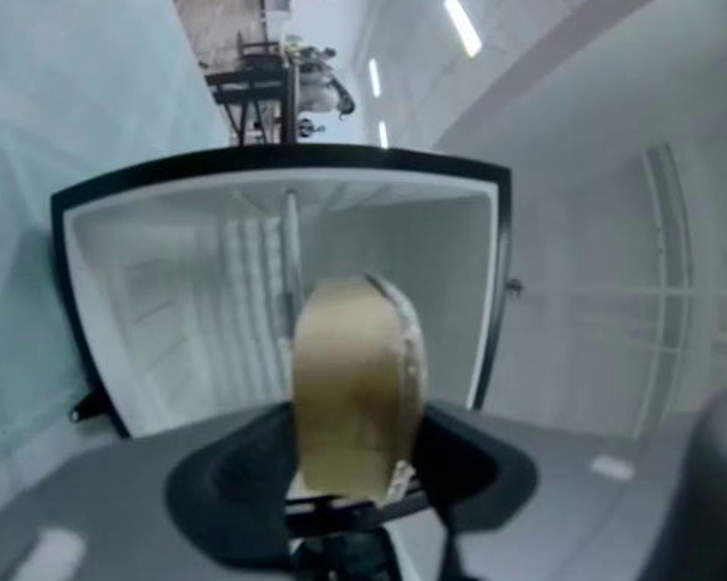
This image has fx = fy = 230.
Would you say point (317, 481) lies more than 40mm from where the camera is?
yes
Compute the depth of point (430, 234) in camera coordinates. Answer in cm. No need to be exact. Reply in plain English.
Point (430, 234) is at a depth of 29cm.
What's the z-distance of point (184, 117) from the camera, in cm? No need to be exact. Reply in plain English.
From where the picture was taken, point (184, 117) is about 33cm away.
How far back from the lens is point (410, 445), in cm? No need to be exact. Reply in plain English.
The z-distance from the camera to point (410, 445) is 8cm.
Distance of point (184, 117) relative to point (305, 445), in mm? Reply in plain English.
The straight-line distance between point (305, 445) and point (184, 117) is 622mm.
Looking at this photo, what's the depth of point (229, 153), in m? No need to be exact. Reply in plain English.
Along the camera's viewing axis, point (229, 153) is 0.13m out.
